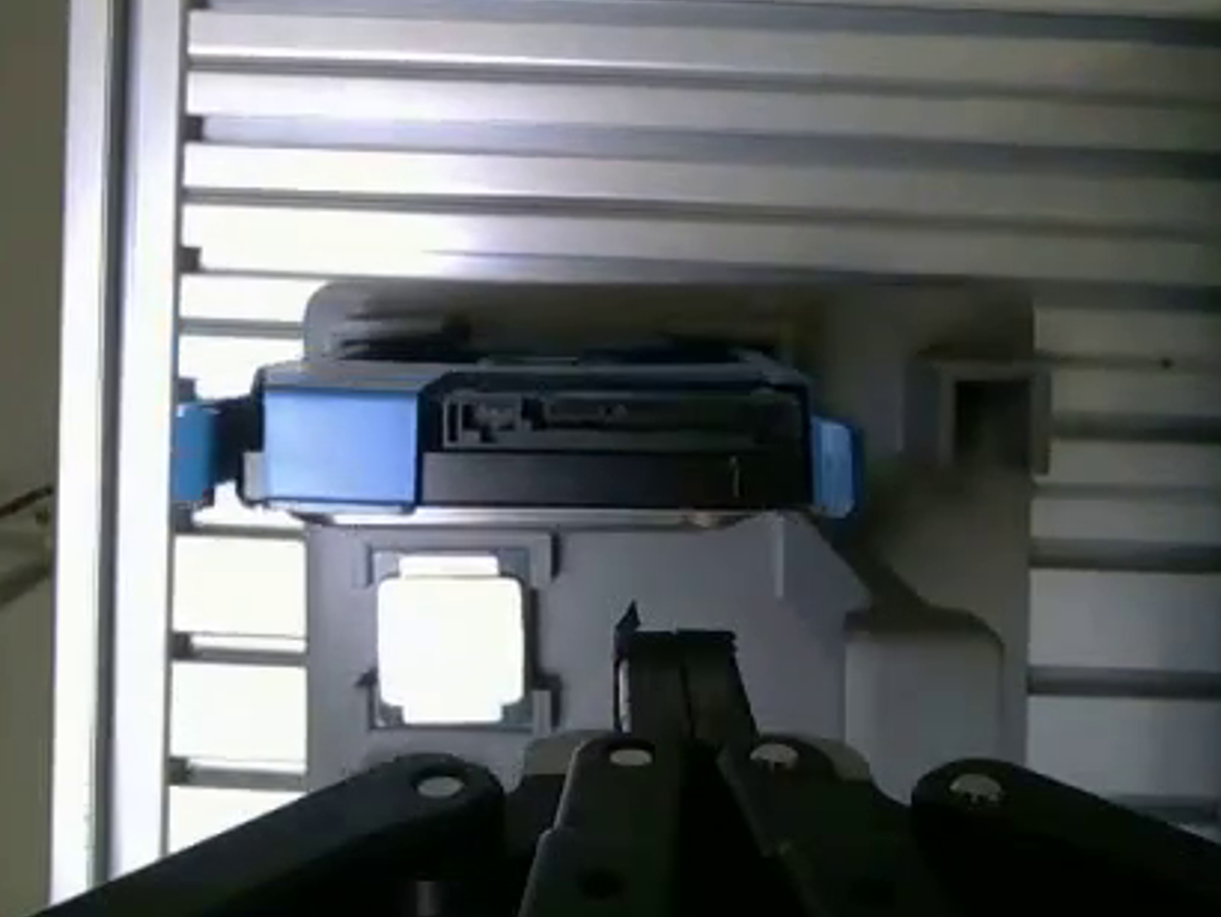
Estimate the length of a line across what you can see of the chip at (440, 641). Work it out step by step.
Actual size: about 4.1 cm
Endpoints: (379, 641), (522, 641)
Apparent size = 522 - 379 = 143 px
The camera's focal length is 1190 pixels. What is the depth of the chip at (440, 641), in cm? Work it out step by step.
Depth = focal length * actual size / apparent size = 1190 * 4.1 / 143 = 34.1 cm
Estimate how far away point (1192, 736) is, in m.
0.354
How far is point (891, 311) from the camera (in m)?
0.349
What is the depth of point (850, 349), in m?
0.349
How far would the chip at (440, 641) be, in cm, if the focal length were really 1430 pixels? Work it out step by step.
Depth = focal length * actual size / apparent size = 1430 * 4.1 / 143 = 41.0 cm
